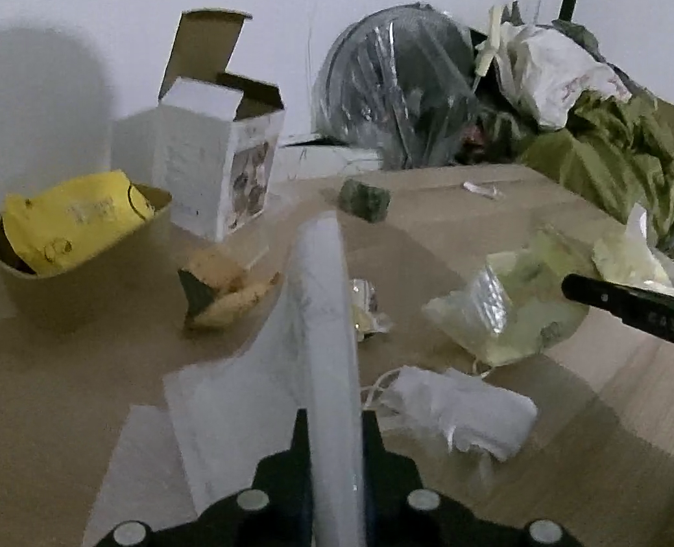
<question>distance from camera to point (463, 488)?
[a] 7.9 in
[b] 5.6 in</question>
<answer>[a]</answer>
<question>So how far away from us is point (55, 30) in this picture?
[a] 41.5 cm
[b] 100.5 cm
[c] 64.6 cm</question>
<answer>[a]</answer>
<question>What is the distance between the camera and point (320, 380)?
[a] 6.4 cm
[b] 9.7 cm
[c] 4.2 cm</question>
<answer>[b]</answer>
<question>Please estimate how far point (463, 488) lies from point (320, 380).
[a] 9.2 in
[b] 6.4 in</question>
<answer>[b]</answer>
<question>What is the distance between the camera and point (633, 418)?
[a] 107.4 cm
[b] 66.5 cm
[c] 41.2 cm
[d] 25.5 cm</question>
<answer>[d]</answer>
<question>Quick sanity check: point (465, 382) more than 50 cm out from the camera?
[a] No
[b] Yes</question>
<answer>[a]</answer>
